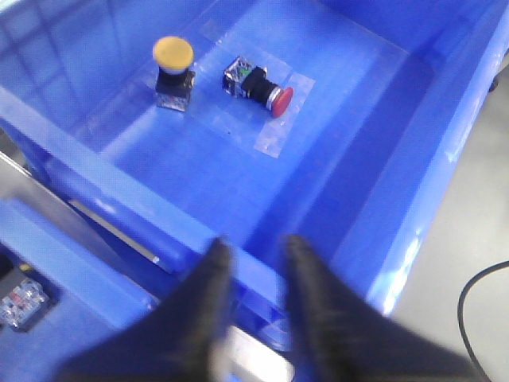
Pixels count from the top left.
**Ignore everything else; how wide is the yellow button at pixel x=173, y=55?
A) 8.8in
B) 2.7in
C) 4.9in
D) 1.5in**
D

